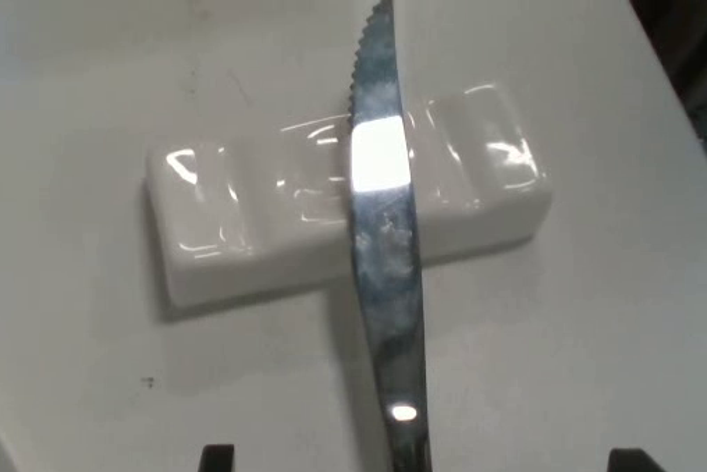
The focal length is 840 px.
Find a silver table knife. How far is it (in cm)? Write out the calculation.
Pixel: (383, 210)
Edges: (360, 304), (421, 299)
Span in the image = √((421 - 360)² + (304 - 299)²) = 61 px
Actual span ≈ 1.6 cm
Depth = focal length × actual span / span in the image = 840 × 1.6 / 61 = 22.0 cm
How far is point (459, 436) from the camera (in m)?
0.226
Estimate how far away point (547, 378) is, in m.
0.232
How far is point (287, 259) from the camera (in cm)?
22.7
